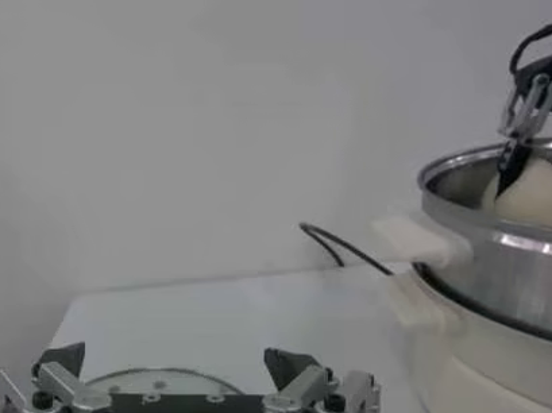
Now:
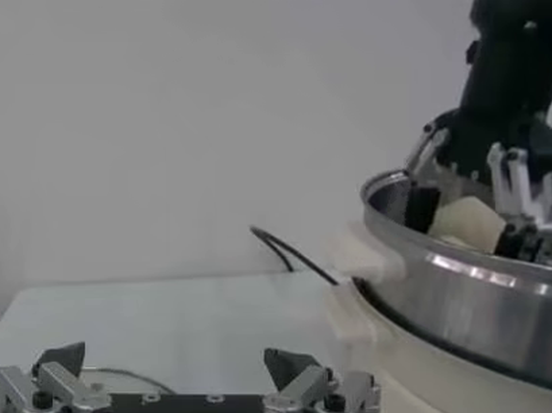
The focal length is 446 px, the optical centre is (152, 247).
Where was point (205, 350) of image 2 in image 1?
[263, 346]
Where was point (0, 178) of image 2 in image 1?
[53, 191]
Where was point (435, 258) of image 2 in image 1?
[503, 238]
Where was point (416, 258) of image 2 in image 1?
[482, 239]
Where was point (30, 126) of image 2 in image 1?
[79, 139]
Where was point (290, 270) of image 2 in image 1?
[341, 265]
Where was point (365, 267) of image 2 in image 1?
[428, 252]
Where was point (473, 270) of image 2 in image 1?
[545, 247]
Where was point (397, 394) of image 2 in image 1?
[468, 379]
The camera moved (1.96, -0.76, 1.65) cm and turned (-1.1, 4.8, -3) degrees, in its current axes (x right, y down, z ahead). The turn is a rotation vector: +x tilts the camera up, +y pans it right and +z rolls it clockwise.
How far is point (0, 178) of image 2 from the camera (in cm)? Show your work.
In image 1: (53, 191)
Lens distortion: small
Without the rotation = (53, 191) rotated by (1.1, -4.8, 3) degrees = (16, 175)
Parallax in x = 16 − 0 = 16 px
Pixels from centre = 16 − 152 = -136 px
Depth = (focal length × move right − pixels from centre × move ahead) / parallax = (446 × 1.96 − (-136) × 1.65) / 16 = (874.16 − (-224.4)) / 16 = 1098.56 / 16 = 68.7 cm
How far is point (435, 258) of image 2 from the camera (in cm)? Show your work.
In image 1: (503, 238)
Lens distortion: too large to triangulate
Estimated depth ≈ 29.6 cm
